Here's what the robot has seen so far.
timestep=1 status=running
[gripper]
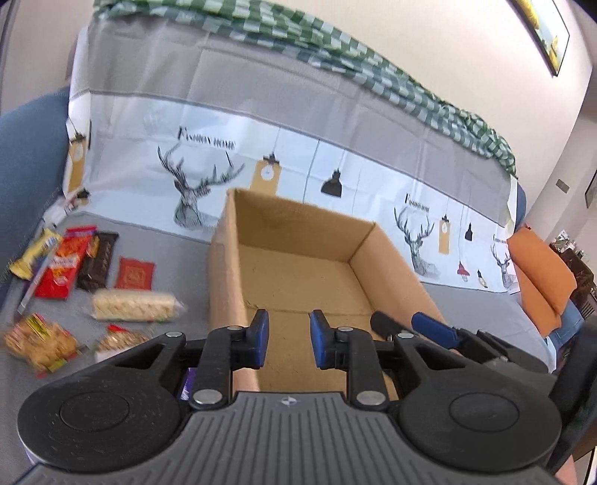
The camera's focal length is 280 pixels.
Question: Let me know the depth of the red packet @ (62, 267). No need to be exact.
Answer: 288 millimeters.

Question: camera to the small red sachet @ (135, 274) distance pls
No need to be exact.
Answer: 352 millimeters.

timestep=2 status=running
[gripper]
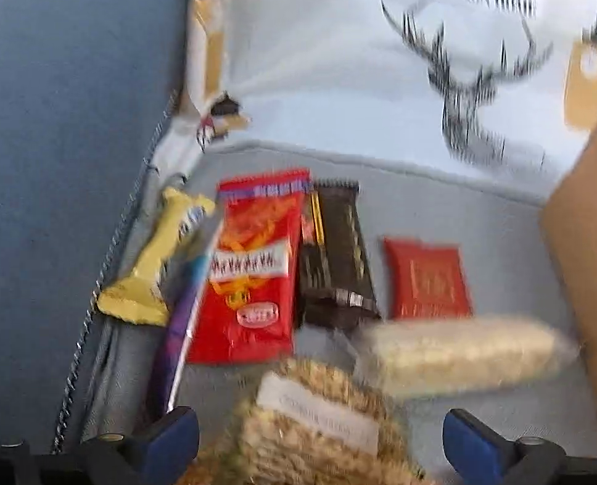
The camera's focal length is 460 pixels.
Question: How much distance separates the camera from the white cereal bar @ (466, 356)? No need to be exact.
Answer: 219 millimeters.

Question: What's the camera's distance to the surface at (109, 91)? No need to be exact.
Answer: 219 millimeters.

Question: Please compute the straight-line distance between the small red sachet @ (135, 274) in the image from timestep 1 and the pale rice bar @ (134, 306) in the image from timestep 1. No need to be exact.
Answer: 75 millimeters.

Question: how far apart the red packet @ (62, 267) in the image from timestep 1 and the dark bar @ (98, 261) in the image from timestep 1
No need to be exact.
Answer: 58 millimeters.

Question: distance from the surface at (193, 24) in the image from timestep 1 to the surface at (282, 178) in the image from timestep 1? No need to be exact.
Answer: 408 millimeters.

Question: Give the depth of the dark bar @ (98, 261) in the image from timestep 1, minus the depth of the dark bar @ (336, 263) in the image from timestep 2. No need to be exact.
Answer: 52 millimeters.

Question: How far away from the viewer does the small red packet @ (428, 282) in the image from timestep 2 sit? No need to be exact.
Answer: 280 millimeters.

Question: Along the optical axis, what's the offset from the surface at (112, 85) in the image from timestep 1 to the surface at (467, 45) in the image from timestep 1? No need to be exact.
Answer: 266 millimeters.

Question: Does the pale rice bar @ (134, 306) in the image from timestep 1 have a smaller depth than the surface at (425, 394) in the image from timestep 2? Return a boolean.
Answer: False

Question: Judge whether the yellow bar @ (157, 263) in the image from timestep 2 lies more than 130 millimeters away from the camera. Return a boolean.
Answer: True

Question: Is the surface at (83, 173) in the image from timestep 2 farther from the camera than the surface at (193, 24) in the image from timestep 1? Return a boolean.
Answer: False

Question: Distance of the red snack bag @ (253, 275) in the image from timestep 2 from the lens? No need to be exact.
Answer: 264 millimeters.

